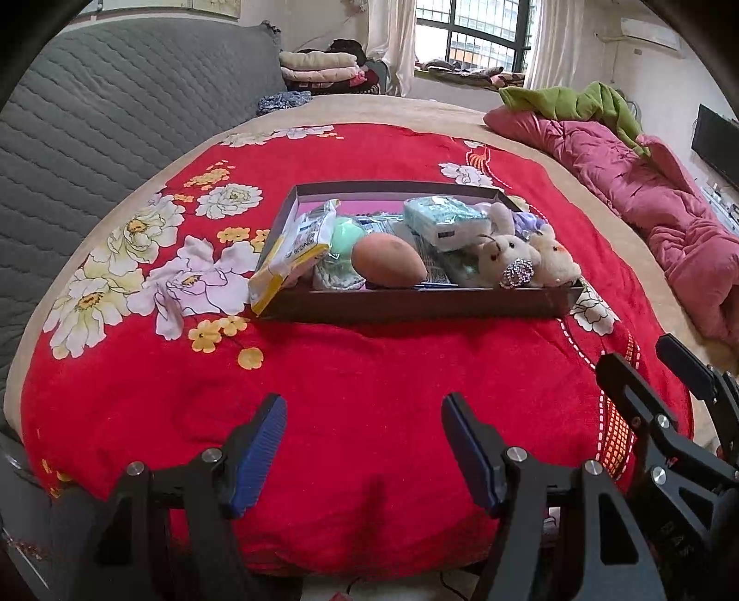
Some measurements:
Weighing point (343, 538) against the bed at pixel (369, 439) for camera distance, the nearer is point (343, 538).
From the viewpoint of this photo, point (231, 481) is 6.5 cm away.
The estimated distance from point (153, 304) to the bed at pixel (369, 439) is 23.5 cm.
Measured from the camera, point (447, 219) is 19.7 cm away.
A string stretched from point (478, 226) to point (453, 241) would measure 2.4 cm.
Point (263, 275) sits 18.3 cm from the camera.
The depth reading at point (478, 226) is 19.9 cm.
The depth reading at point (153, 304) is 22.0 cm.
